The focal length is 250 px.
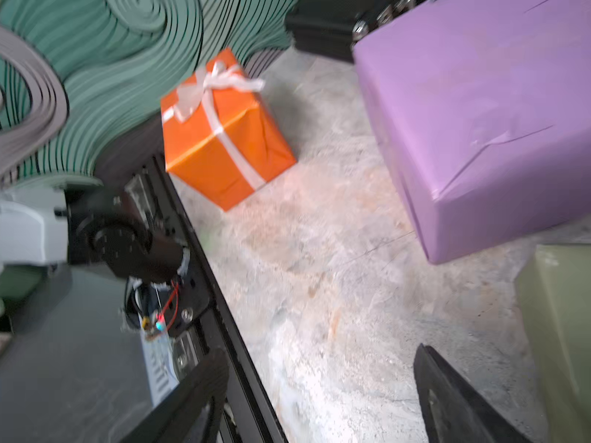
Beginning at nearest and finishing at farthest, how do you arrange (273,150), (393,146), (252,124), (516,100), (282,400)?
(516,100), (393,146), (282,400), (252,124), (273,150)

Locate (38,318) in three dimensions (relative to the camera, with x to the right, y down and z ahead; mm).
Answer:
(-451, 158, 480)

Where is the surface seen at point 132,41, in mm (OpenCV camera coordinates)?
(-293, -304, 472)

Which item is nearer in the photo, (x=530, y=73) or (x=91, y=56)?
(x=530, y=73)

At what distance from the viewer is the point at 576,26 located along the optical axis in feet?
0.461

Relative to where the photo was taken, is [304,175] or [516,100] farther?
[304,175]

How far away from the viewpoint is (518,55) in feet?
0.489

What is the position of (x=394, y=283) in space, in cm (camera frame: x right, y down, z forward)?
(10.2, 5.9, 24.7)

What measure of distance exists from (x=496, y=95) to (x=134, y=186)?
0.613 metres

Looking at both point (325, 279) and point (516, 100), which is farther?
point (325, 279)

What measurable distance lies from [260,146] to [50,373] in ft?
1.453

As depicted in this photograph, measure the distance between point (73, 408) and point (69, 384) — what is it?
0.036 m

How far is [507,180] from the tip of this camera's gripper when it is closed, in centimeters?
13.8

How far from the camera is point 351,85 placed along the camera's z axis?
39.9cm

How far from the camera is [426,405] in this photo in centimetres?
8.4

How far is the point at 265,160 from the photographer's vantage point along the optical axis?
34.9 centimetres

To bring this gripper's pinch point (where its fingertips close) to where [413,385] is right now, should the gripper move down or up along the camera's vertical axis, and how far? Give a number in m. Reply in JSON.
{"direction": "down", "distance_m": 0.081}

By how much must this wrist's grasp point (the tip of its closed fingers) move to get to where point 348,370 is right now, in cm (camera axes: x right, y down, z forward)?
(4.2, 8.2, 13.9)

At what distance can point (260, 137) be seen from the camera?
32.3 cm

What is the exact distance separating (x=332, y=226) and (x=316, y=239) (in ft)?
0.084

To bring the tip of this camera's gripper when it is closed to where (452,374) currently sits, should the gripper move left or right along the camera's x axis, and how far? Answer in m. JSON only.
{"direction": "right", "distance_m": 0.040}

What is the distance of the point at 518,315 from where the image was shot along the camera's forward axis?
194 millimetres

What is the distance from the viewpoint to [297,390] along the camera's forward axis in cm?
24.6

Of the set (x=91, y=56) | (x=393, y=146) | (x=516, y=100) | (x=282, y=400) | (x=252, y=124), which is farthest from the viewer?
(x=91, y=56)

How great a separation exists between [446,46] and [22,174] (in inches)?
27.18

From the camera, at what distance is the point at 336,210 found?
1.028ft

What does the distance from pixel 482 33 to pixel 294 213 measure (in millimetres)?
248
